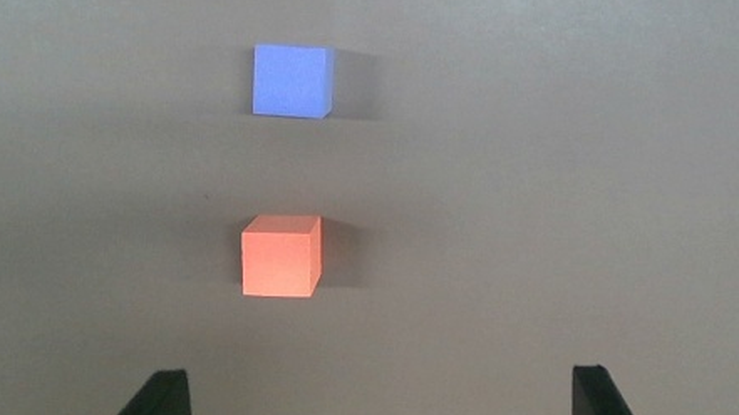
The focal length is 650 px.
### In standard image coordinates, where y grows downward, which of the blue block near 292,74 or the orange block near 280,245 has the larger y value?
the orange block

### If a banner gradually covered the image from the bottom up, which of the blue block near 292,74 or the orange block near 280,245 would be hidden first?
the orange block

